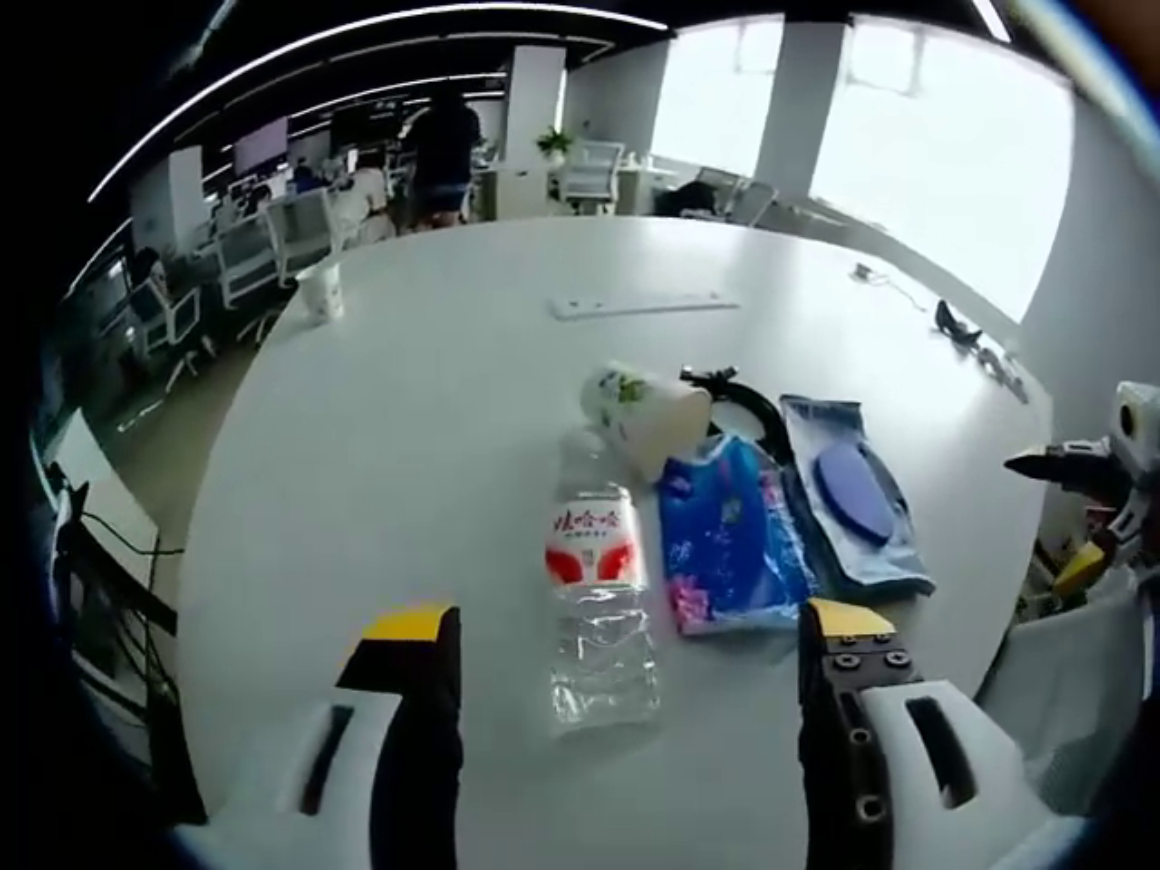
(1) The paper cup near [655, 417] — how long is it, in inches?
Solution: 3.5 inches.
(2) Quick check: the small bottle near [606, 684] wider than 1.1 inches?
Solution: Yes.
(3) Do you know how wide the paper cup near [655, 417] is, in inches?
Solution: 2.4 inches.
